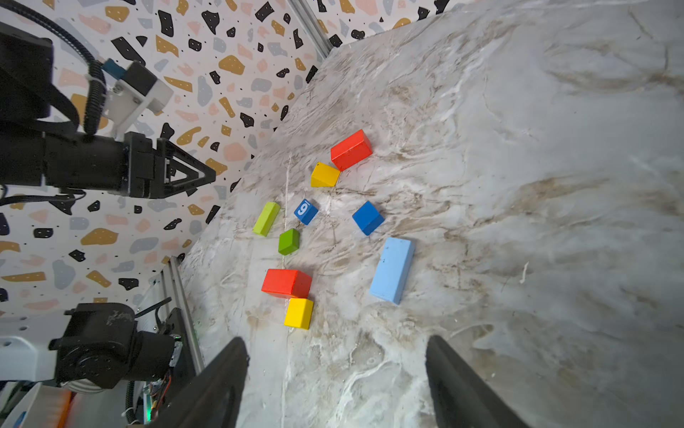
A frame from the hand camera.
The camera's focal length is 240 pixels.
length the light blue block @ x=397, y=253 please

About 60 mm.

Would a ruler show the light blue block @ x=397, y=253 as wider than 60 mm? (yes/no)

no

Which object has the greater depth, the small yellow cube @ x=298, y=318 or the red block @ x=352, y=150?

It would be the red block.

